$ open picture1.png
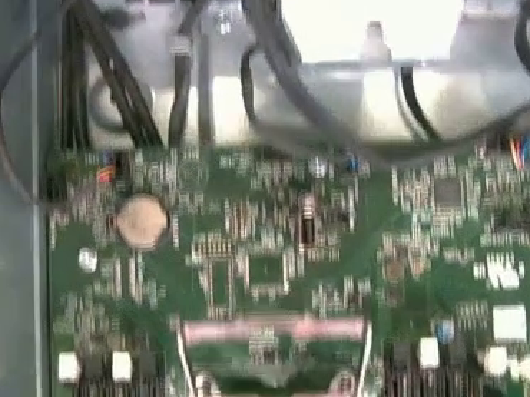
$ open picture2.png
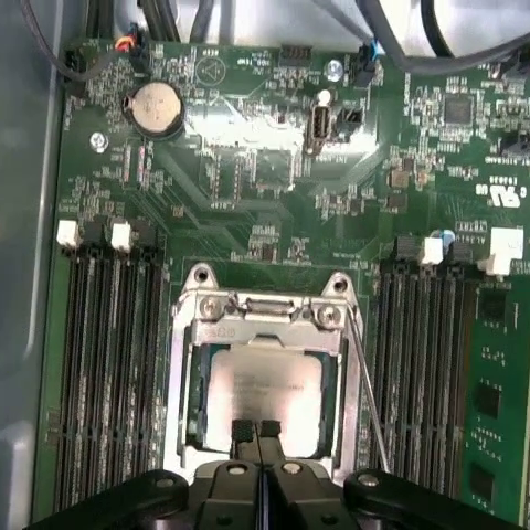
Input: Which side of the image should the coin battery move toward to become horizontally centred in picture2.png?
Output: Right.
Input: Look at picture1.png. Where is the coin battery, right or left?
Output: Left.
